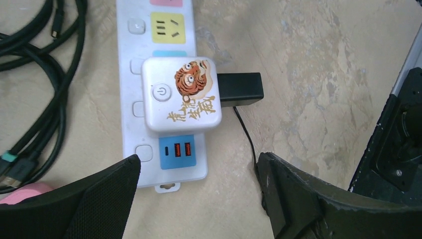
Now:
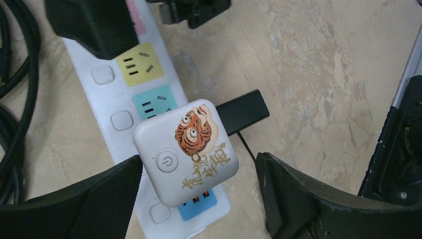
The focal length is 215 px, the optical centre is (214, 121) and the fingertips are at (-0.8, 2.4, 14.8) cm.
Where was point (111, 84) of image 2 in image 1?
[140, 36]
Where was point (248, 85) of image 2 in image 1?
[259, 62]
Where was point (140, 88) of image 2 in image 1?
[162, 46]
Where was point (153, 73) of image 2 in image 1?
[177, 39]
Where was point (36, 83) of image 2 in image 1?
[83, 38]
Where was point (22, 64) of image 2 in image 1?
[72, 24]
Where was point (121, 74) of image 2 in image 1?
[151, 31]
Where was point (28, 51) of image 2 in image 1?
[78, 12]
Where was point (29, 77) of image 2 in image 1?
[78, 33]
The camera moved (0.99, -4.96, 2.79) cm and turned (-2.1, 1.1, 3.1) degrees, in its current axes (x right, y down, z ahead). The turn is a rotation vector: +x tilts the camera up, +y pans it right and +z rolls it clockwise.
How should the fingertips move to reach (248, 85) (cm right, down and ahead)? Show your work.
In image 1: (259, 62)
Lens distortion: small
With the camera's turn undone = (259, 62) rotated by (2.1, -1.1, -3.1) degrees = (252, 51)
Parallax in y = 51 - 85 = -34 px
Pixels from centre = 51 - 121 = -70 px
Depth = (focal length * move down - pixels from centre * move ahead) / parallax = (215 * (-4.96) - (-70) * 2.79) / (-34) = (-1066.4 - (-195.3)) / (-34) = -871.1 / (-34) = 25.6 cm
Right of the camera = (x - centre x) * depth / focal length = (248 - 214) * 25.6 / 215 = 4.0 cm
Down from the camera = (y - centre y) * depth / focal length = (85 - 121) * 25.6 / 215 = -4.3 cm
From the fingertips = (right, down, depth) - fingertips = (4.0, -4.3, 25.6) - (-0.8, 2.4, 14.8) = (4.8, -6.7, 10.8) cm
Between the fingers? no
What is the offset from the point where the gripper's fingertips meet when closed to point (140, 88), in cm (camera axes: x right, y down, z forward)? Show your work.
In image 1: (162, 46)
Lens distortion: small
With the camera's turn undone = (162, 46) rotated by (2.1, -1.1, -3.1) degrees = (153, 40)
Parallax in y = 40 - 88 = -48 px
Pixels from centre = 40 - 121 = -81 px
Depth = (focal length * move down - pixels from centre * move ahead) / parallax = (215 * (-4.96) - (-81) * 2.79) / (-48) = (-1066.4 - (-225.99)) / (-48) = -840.41 / (-48) = 17.5 cm
Right of the camera = (x - centre x) * depth / focal length = (140 - 214) * 17.5 / 215 = -6.0 cm
Down from the camera = (y - centre y) * depth / focal length = (88 - 121) * 17.5 / 215 = -2.7 cm
From the fingertips = (right, down, depth) - fingertips = (-6.0, -2.7, 17.5) - (-0.8, 2.4, 14.8) = (-5.2, -5.1, 2.7) cm
Between the fingers? no
